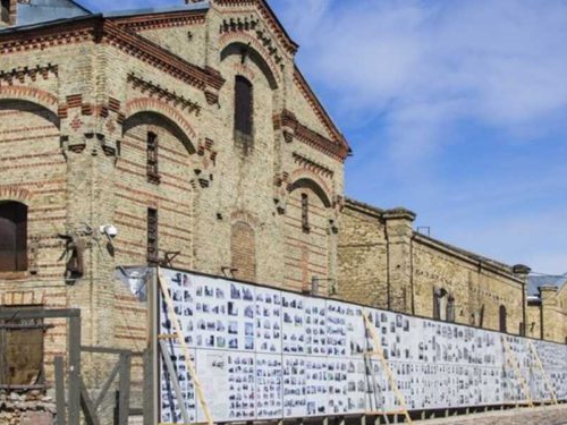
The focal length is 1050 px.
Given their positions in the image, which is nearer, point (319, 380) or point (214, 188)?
point (319, 380)

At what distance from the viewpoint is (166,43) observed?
89.4 ft

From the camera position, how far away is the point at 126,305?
24.8 metres

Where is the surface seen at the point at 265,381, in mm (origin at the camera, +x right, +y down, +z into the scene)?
(-362, 3481, 21638)

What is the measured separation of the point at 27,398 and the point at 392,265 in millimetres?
18840

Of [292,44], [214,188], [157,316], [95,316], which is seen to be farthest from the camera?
[292,44]

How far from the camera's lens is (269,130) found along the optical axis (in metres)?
33.0

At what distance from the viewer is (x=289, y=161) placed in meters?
33.8

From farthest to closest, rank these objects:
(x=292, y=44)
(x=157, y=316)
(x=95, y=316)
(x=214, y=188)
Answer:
1. (x=292, y=44)
2. (x=214, y=188)
3. (x=95, y=316)
4. (x=157, y=316)

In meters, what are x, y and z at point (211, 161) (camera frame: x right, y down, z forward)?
(-1.98, -1.40, 28.80)

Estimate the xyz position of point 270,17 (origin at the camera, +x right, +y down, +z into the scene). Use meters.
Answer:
(-0.41, -6.16, 33.15)

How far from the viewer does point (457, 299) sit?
155 feet

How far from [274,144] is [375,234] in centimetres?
848

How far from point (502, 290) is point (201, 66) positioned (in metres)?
30.8

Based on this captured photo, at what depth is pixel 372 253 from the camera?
40.2m

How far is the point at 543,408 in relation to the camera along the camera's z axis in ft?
134

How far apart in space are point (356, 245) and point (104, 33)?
59.1ft

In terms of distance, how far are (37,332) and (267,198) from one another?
9.96 metres

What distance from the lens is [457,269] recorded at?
156 ft

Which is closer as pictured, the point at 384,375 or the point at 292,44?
the point at 384,375

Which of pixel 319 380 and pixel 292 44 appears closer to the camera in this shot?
pixel 319 380

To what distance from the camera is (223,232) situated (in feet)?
96.3

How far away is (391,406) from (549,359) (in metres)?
18.7
